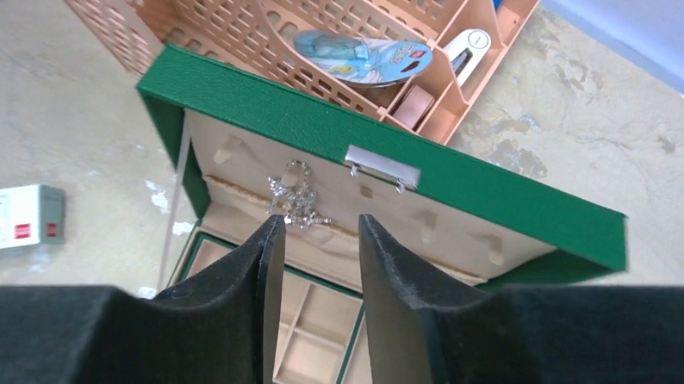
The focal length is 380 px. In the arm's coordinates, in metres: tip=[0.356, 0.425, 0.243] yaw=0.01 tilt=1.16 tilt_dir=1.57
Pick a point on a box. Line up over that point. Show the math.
Box: pixel (5, 218)
Spot straight below the gripper: (316, 253)
Error right in the image: about -0.275 m
Error up in the image: about 0.030 m
Image right, in the arm's axes = (cos(yaw), sin(yaw)) = (cos(0.01), sin(0.01)) = (1.000, 0.010)
Image up, in the arm's axes = (-sin(yaw), cos(yaw)) = (-0.010, 1.000)
Move = error right * image right + error up * image up = -0.275 * (1.000, 0.010) + 0.030 * (-0.010, 1.000) = (-0.275, 0.027) m
Target = tip + move = (0.356, 0.425) + (-0.275, 0.027) = (0.081, 0.452) m
Length of the move = sqrt((-0.275)^2 + 0.027^2) = 0.276 m
Lined up before moving (within 0.02 m)? 0.276 >= 0.02, so no
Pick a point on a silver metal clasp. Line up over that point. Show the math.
Silver metal clasp: pixel (363, 160)
Spot straight below the gripper: (316, 253)
Error right in the image: about 0.017 m
Error up in the image: about 0.025 m
Image right, in the arm's axes = (cos(yaw), sin(yaw)) = (cos(0.01), sin(0.01)) = (1.000, 0.010)
Image up, in the arm's axes = (-sin(yaw), cos(yaw)) = (-0.010, 1.000)
Move = error right * image right + error up * image up = 0.017 * (1.000, 0.010) + 0.025 * (-0.010, 1.000) = (0.017, 0.025) m
Target = tip + move = (0.356, 0.425) + (0.017, 0.025) = (0.373, 0.450) m
Length of the move = sqrt(0.017^2 + 0.025^2) = 0.030 m
Lined up before moving (within 0.02 m)? 0.030 >= 0.02, so no
